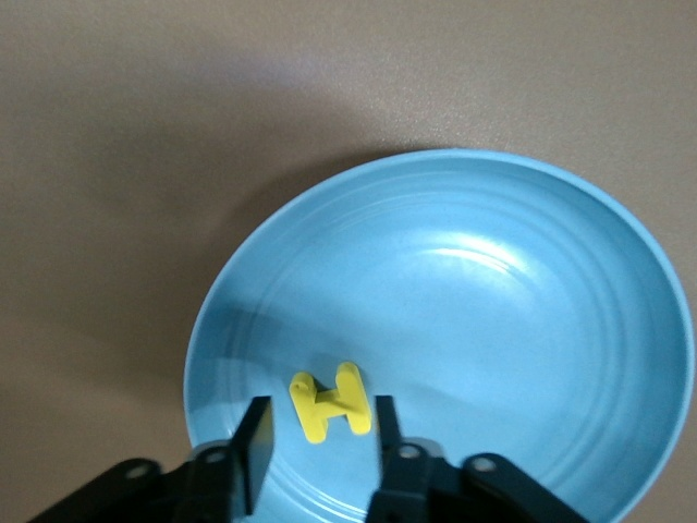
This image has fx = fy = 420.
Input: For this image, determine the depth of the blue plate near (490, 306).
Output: It's roughly 6.8in from the lens.
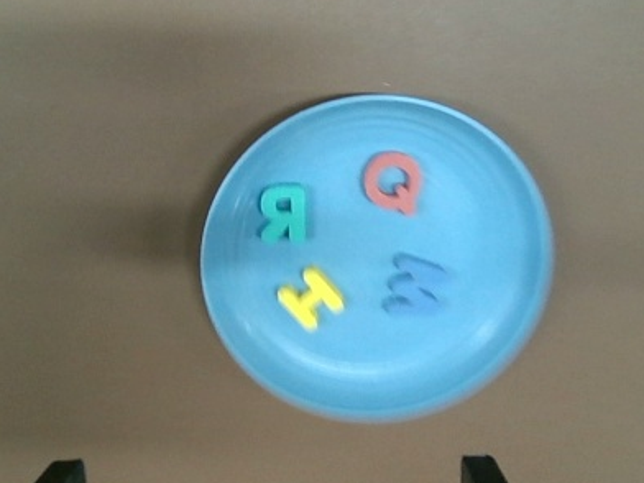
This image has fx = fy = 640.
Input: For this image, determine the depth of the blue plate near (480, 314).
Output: It's roughly 15.4in from the lens.
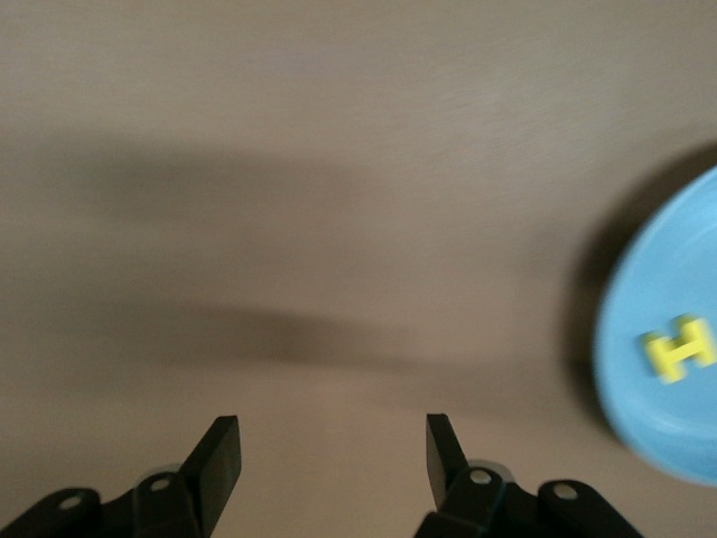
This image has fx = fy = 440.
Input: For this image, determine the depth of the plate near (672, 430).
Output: It's roughly 9.9in from the lens.
